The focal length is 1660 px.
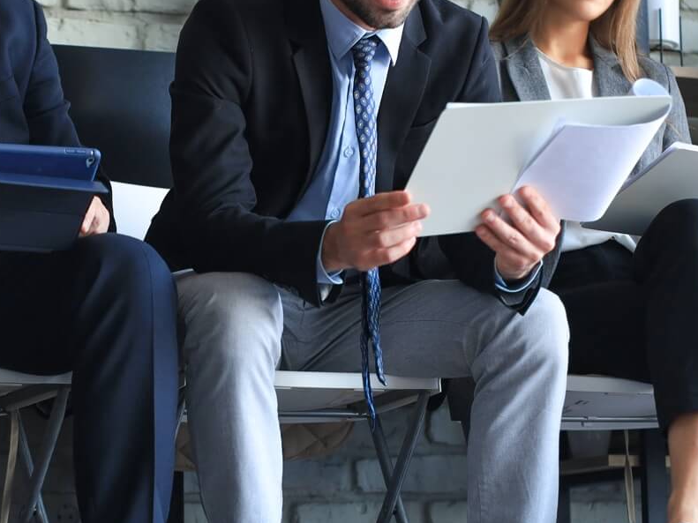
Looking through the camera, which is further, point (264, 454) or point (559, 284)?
point (559, 284)

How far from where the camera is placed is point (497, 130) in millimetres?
1891

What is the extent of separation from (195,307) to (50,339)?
18cm

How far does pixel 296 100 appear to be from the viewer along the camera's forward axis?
7.46ft

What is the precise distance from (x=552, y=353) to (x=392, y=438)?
1157 mm

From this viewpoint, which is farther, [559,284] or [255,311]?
[559,284]

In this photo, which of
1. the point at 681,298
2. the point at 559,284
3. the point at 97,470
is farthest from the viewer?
the point at 559,284

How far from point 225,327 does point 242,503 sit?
21 centimetres

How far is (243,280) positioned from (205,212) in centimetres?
13

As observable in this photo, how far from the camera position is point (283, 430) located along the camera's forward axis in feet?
8.71

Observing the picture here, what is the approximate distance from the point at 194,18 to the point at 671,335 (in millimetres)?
769

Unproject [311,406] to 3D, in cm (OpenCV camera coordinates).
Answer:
(-5, 20, 232)

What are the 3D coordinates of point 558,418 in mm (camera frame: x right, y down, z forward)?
(260, 196, 2092)

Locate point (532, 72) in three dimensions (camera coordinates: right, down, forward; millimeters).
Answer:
(284, -294, 2640)

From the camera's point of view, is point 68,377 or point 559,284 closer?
point 68,377

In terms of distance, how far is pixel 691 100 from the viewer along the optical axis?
3.36 m

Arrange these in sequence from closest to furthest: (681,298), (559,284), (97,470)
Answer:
(97,470)
(681,298)
(559,284)

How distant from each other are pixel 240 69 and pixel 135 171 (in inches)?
22.2

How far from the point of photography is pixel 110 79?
2.76 m

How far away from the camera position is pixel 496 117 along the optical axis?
1.87m

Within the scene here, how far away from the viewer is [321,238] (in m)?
2.01

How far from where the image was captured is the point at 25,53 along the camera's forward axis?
7.69 feet

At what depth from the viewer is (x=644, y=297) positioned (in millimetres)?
2258
